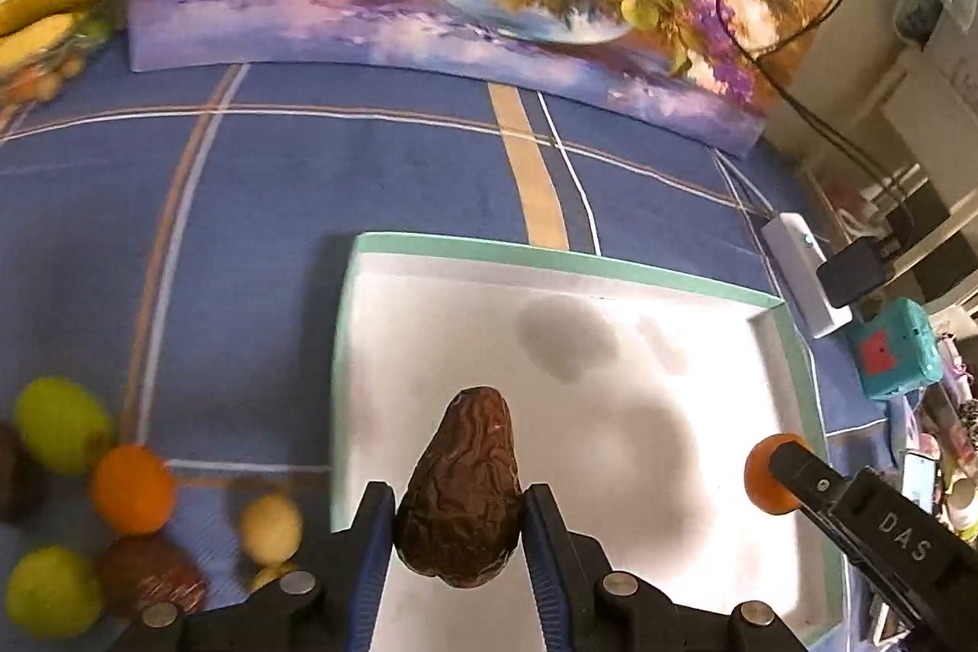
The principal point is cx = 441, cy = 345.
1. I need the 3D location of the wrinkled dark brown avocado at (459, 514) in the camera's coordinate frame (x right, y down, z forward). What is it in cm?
(0.2, 3.5, 11.0)
